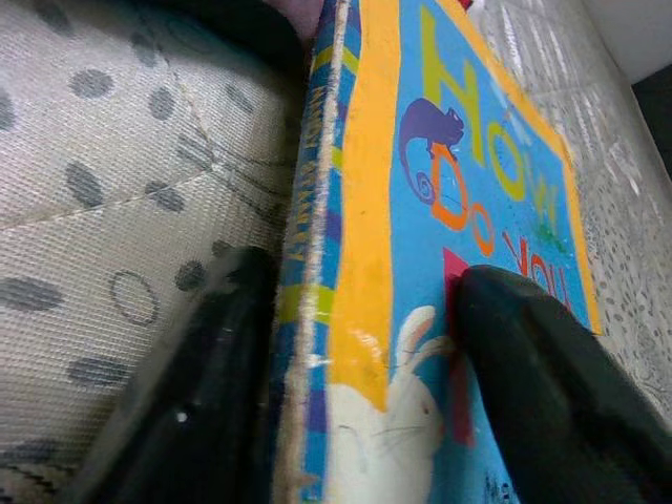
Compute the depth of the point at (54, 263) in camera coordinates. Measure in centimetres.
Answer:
around 7.0 centimetres
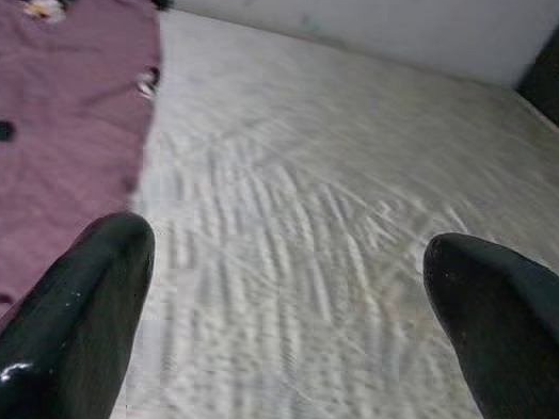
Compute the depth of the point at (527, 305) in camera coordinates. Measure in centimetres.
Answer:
around 6.9 centimetres
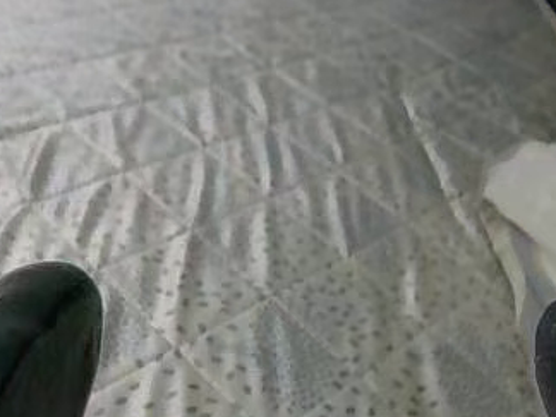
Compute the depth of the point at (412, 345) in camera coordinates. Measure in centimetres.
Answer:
around 57.6 centimetres
